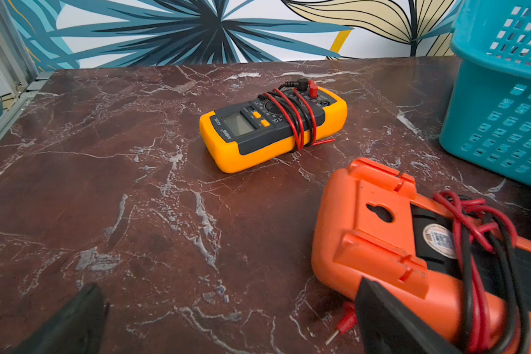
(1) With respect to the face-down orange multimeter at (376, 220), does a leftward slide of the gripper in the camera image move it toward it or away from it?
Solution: Away from it.
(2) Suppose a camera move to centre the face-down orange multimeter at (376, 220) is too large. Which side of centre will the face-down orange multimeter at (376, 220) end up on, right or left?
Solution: Left.
